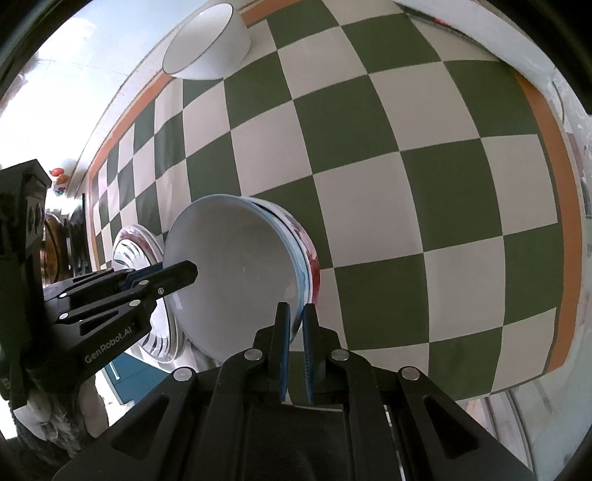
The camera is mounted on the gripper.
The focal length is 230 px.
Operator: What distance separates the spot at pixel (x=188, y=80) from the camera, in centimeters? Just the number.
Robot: 23.4
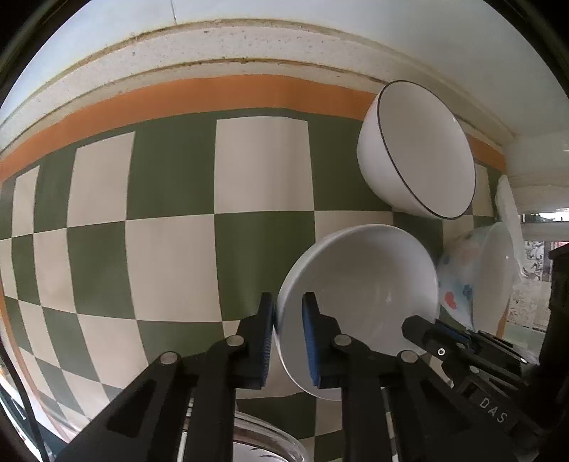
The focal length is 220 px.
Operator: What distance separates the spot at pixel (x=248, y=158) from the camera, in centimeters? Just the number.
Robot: 17.0
